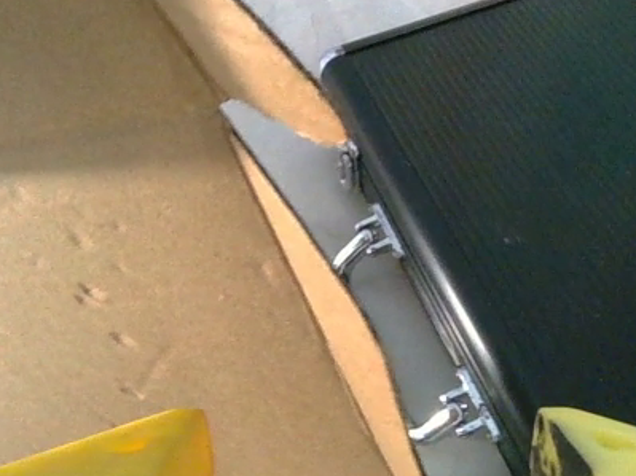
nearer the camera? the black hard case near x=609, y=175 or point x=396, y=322 the black hard case near x=609, y=175
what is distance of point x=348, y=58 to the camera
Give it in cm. 32.6 centimetres
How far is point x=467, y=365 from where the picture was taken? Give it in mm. 261 millimetres
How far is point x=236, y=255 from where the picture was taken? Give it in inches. 4.7 inches
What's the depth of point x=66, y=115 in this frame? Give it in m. 0.109 metres
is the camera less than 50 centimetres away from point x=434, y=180 yes
